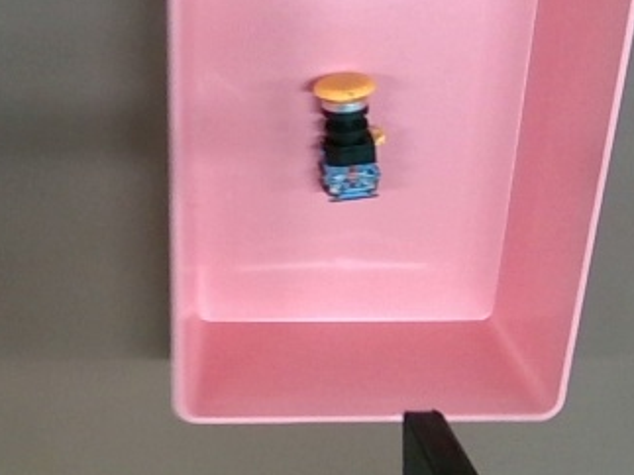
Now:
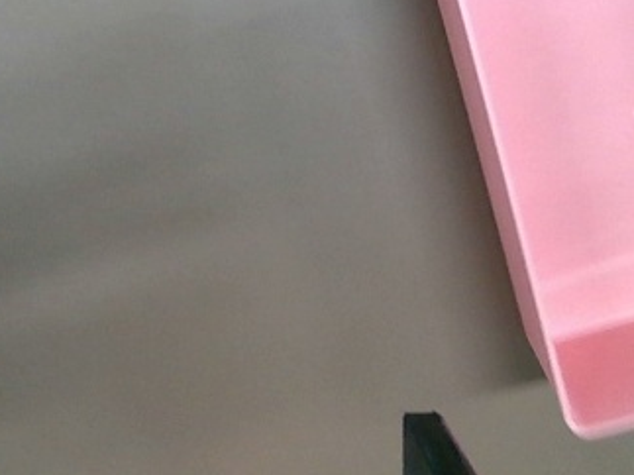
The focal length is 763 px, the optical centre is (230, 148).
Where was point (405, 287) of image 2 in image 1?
[81, 227]
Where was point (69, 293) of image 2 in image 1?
out of view
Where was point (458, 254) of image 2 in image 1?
[144, 209]
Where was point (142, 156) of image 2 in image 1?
out of view
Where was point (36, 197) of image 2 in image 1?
out of view
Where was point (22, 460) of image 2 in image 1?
out of view
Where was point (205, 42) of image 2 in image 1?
out of view
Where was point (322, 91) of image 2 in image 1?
out of view
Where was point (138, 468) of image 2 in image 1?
out of view
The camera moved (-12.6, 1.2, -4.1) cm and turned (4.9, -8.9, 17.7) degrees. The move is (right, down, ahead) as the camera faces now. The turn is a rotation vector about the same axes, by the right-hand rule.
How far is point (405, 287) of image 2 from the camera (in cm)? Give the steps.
In image 1: (81, 227)
Lens distortion: small
With the camera's turn undone = (81, 227) rotated by (-4.9, 8.9, -17.7) degrees = (239, 315)
Shift in x = 239 - 405 = -166 px
Pixels from centre = 239 - 230 = 9 px
Depth = (focal length · move right - pixels from centre · move ahead) / shift = (763 · (-12.6) - 9 · (-4.1)) / (-166) = (-9613.8 - (-36.9)) / (-166) = -9576.9 / (-166) = 57.7 cm
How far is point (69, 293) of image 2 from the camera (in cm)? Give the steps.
In image 1: out of view, so can't triangulate
Depth by eye ≈ 58.5 cm
